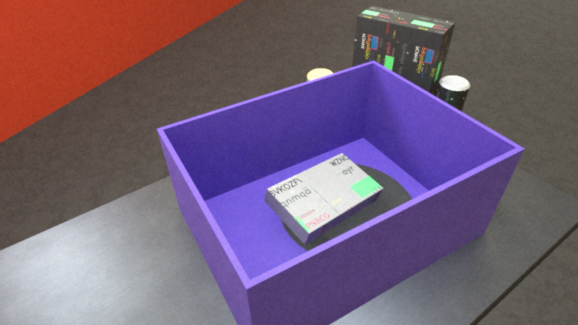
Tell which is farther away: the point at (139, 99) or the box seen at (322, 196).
The point at (139, 99)

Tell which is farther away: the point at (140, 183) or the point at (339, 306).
The point at (140, 183)

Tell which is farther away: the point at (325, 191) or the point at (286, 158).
The point at (286, 158)

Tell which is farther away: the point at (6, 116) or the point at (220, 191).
The point at (6, 116)

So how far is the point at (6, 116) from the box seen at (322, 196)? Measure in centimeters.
249.0 cm

